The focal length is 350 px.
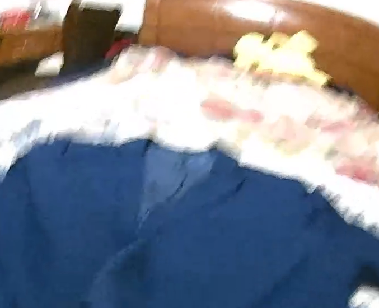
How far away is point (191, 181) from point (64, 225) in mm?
228

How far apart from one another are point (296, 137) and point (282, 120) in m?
0.18

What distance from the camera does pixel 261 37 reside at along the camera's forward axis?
5.720ft

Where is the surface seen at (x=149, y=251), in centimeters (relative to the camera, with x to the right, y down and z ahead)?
(-3.9, 9.7, 34.3)

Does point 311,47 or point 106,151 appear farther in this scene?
point 311,47

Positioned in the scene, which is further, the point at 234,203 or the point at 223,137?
the point at 223,137

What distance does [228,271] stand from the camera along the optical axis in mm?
338

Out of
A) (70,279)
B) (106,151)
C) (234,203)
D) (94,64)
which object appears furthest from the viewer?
(94,64)

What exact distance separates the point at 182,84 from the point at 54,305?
121.8 cm

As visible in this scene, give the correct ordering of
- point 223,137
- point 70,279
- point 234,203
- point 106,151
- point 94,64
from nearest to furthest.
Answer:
point 70,279, point 234,203, point 106,151, point 223,137, point 94,64

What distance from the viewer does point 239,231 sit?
416mm

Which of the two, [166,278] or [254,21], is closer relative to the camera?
[166,278]

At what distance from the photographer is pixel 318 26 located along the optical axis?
1.68 m

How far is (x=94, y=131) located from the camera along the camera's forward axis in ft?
2.26

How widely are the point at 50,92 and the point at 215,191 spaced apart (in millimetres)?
760

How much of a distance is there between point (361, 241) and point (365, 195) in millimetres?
226

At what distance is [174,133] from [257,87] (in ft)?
2.67

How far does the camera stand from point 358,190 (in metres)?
0.64

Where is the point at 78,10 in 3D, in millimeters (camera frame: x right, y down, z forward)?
(-385, -585, 1256)

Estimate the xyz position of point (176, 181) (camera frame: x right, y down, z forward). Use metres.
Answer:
(-0.020, 0.041, 0.534)

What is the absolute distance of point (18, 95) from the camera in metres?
1.35

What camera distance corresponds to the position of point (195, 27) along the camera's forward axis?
1818 mm

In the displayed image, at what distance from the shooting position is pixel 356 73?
1653 mm
